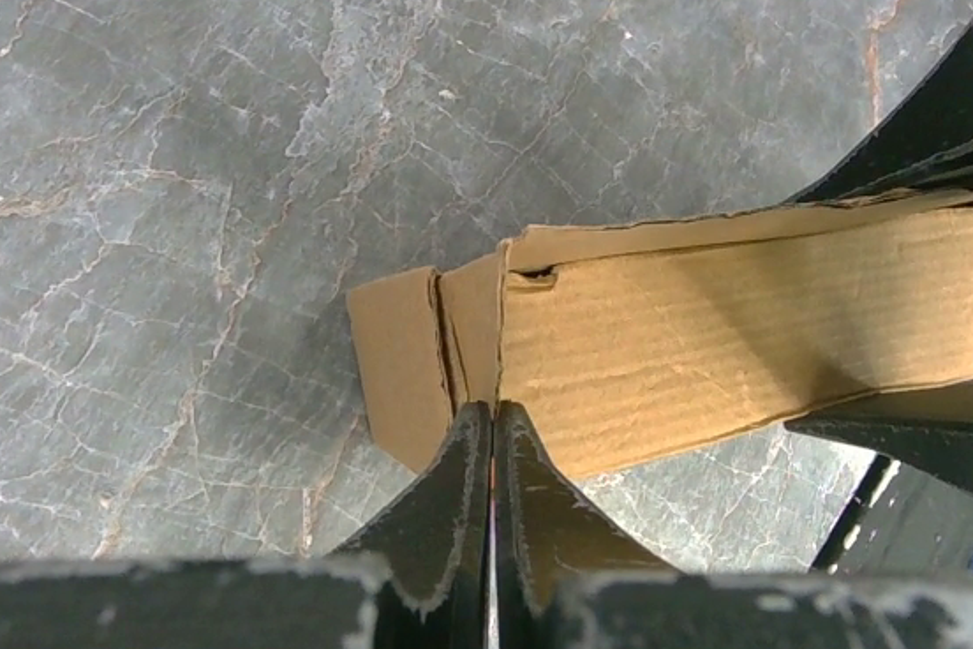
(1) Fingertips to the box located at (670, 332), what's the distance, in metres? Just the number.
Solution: 0.051
